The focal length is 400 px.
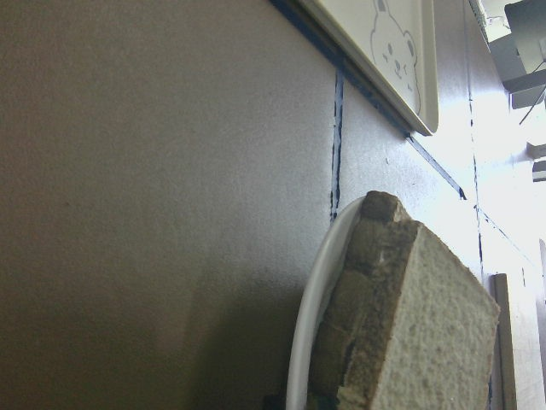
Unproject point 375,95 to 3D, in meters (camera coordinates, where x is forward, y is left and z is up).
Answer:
(0.314, -0.081, 0.088)

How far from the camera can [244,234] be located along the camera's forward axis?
0.178 meters

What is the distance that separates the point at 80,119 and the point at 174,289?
0.066 meters

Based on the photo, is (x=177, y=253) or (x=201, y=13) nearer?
(x=177, y=253)

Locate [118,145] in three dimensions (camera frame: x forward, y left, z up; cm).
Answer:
(13.4, 5.2, 2.1)

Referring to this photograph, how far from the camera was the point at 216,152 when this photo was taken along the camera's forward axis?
0.556ft

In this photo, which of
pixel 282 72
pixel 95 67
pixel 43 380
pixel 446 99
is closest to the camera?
pixel 43 380

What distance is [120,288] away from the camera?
0.423ft

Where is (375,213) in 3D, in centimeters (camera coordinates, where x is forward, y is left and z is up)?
(17.9, -4.6, -0.3)

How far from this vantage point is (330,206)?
24.0 cm

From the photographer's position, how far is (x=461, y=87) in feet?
1.843

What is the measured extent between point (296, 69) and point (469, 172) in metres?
0.405

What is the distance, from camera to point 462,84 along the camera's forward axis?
56.9 centimetres

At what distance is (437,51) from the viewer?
1.579 ft

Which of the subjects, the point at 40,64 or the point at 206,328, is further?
the point at 206,328

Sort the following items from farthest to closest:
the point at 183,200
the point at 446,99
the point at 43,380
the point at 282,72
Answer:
the point at 446,99
the point at 282,72
the point at 183,200
the point at 43,380

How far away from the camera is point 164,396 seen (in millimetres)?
137

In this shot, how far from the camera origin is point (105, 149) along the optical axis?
0.427ft

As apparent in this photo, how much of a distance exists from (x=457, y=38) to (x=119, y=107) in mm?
589

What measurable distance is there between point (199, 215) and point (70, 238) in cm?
5.1

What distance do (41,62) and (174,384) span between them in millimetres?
114

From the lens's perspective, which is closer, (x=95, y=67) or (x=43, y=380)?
(x=43, y=380)
